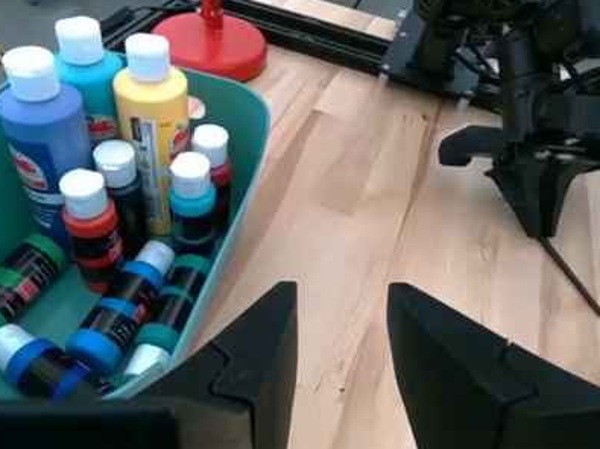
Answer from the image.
What is the depth value of pixel (8, 37)? [cm] Just the number.
=> 212.5
Please identify which of pixel (377, 334) and pixel (35, 5) is nearest the camera.
=> pixel (377, 334)
Can you measure pixel (404, 178) to pixel (377, 334)? [cm] Just the number.
=> 19.6
Camera distance of pixel (87, 217)? [cm] Just the number.
=> 31.9
the depth at pixel (454, 390)? [cm] Just the number.
=> 7.1
